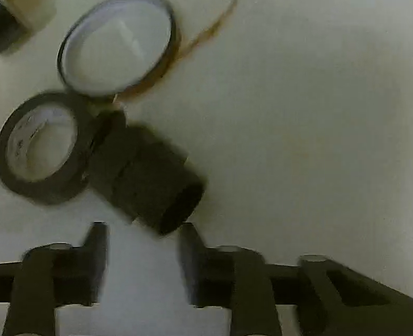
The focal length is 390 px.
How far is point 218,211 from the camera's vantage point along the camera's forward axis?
8.21 inches

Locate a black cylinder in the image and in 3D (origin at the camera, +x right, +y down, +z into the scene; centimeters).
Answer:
(149, 180), at (-2.7, 0.6, 18.4)

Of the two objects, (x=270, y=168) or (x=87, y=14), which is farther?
(x=87, y=14)

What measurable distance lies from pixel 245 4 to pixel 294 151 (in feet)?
0.367

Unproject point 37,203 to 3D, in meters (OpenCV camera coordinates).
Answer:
(-0.104, 0.023, 0.227)

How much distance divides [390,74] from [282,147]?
0.083 meters

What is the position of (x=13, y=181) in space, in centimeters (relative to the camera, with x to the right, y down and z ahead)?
(-11.6, 0.9, 21.9)

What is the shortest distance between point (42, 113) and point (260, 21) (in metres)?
0.156

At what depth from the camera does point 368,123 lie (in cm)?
20.7

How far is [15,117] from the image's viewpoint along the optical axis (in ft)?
0.770

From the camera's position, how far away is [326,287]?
0.081 m

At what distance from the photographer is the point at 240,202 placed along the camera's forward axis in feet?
0.682

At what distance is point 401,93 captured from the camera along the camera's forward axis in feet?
0.685

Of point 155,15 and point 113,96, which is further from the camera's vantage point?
point 155,15

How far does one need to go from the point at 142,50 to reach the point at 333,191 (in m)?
0.153

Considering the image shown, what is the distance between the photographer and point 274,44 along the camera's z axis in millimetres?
238

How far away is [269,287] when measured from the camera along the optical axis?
83 millimetres

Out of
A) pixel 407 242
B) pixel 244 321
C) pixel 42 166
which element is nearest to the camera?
pixel 244 321
